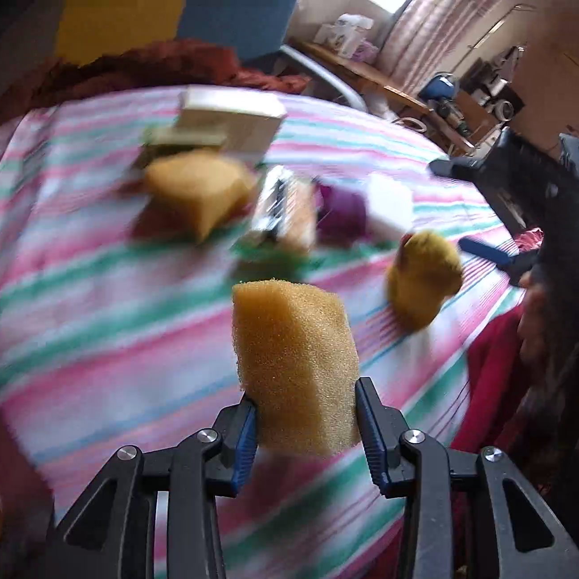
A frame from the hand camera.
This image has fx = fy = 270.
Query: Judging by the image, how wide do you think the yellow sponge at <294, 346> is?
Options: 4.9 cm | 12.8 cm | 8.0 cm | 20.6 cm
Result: 4.9 cm
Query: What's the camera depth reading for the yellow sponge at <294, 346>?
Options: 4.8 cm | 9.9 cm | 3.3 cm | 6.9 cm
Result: 9.9 cm
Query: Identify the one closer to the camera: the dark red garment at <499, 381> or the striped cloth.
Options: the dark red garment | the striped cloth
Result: the striped cloth
